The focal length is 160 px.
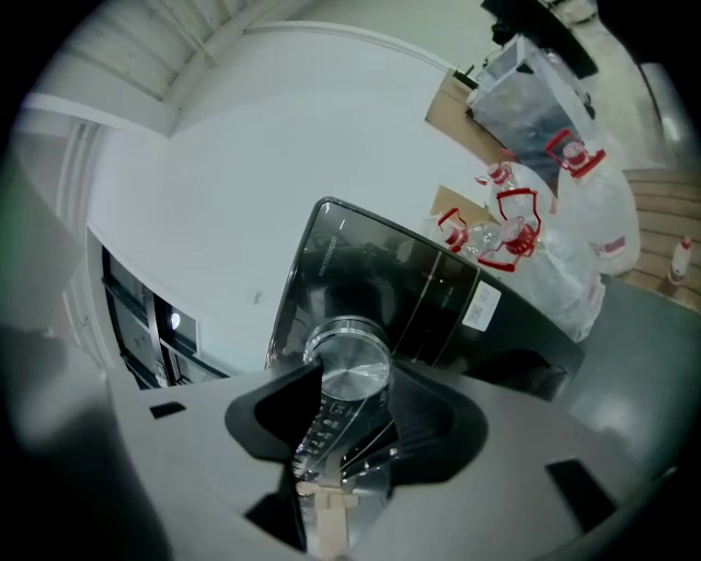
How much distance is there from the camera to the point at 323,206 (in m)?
0.107

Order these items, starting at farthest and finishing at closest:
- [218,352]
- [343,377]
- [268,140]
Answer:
[218,352], [268,140], [343,377]

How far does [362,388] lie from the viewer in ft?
0.340

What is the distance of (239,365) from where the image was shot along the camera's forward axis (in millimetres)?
1429

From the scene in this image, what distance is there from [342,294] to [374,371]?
0.057 metres

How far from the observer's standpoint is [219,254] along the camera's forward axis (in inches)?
32.43

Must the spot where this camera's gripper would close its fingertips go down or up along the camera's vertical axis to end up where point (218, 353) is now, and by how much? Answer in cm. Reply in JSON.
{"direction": "down", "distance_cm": 70.9}

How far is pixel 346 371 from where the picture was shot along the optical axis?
0.333 feet

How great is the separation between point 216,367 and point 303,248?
2.216 m

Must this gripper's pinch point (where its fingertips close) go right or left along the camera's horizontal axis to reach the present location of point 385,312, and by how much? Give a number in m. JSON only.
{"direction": "right", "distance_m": 0.029}

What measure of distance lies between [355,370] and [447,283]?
0.090m

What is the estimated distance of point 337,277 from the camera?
11.1 cm

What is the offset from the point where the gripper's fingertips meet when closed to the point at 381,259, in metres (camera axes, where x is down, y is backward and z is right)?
(-0.068, -0.004, 0.026)

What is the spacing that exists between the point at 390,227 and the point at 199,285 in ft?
4.219

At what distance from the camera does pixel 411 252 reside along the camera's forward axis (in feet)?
0.364

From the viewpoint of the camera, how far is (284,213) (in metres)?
0.788

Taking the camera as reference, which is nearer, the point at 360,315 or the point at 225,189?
the point at 360,315

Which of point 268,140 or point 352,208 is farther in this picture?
point 268,140

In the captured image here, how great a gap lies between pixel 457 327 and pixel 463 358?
0.109 feet

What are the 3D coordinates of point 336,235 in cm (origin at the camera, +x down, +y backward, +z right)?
(-3.1, -10.9, -1.1)

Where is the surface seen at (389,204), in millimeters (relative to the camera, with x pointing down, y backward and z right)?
(-398, -799, 184)

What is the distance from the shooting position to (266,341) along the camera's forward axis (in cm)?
96.7

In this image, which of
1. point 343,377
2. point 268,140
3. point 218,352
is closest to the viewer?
point 343,377

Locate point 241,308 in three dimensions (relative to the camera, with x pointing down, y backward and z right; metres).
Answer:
(0.168, -0.916, -0.701)

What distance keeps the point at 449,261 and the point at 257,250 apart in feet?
3.112

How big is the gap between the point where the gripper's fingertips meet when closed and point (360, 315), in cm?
3.3

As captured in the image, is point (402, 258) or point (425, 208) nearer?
point (402, 258)
